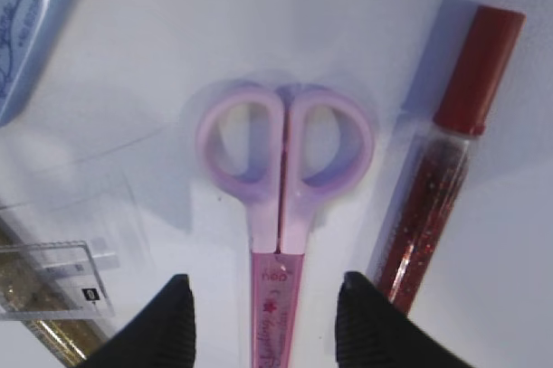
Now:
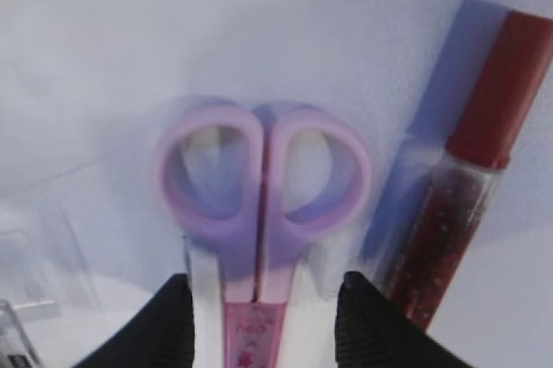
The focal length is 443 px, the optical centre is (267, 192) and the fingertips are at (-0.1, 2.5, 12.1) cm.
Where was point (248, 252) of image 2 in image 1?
[272, 210]
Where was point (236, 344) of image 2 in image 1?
[262, 290]
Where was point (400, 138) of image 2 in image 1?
[396, 113]
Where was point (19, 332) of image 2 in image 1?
[93, 268]
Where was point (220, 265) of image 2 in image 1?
[248, 221]
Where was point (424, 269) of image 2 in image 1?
[418, 223]
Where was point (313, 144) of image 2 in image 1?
[324, 118]
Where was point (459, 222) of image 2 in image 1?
[445, 182]
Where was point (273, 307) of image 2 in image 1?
[293, 258]
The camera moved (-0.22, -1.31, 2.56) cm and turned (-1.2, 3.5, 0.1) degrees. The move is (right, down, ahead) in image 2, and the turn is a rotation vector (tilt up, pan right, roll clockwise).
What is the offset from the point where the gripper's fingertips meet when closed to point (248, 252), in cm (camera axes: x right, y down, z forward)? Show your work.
Same point in image 1: (272, 210)
Lens distortion: small
Corrected for the turn = (272, 210) rotated by (1.2, -3.5, -0.1) degrees = (245, 201)
Disparity in y = 201 − 252 = -51 px
Pixels from centre = 201 − 192 = 9 px
Depth = (focal length × move down − pixels from centre × move ahead) ÷ disparity = (443 × (-1.31) − 9 × 2.56) ÷ (-51) = (-580.33 − 23.04) ÷ (-51) = -603.37 ÷ (-51) = 11.8 cm
Right of the camera = (x − centre x) × depth ÷ focal length = (248 − 267) × 11.8 ÷ 443 = -0.5 cm
Down from the camera = (y − centre y) × depth ÷ focal length = (252 − 192) × 11.8 ÷ 443 = 1.6 cm
Offset = (right, down, depth) − fingertips = (-0.5, 1.6, 11.8) − (-0.1, 2.5, 12.1) = (-0.4, -0.9, -0.3) cm
Between the fingers? yes
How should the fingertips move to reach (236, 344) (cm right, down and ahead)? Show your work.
Same point in image 1: (262, 290)
Lens distortion: small
Corrected for the turn = (262, 290) rotated by (1.2, -3.5, -0.1) degrees = (235, 281)
Disparity in y = 281 − 344 = -63 px
Pixels from centre = 281 − 192 = 89 px
Depth = (focal length × move down − pixels from centre × move ahead) ÷ disparity = (443 × (-1.31) − 89 × 2.56) ÷ (-63) = (-580.33 − 227.84) ÷ (-63) = -808.17 ÷ (-63) = 12.8 cm
Right of the camera = (x − centre x) × depth ÷ focal length = (236 − 267) × 12.8 ÷ 443 = -0.9 cm
Down from the camera = (y − centre y) × depth ÷ focal length = (344 − 192) × 12.8 ÷ 443 = 4.4 cm
Offset = (right, down, depth) − fingertips = (-0.9, 4.4, 12.8) − (-0.1, 2.5, 12.1) = (-0.8, 1.9, 0.7) cm
Between the fingers? no
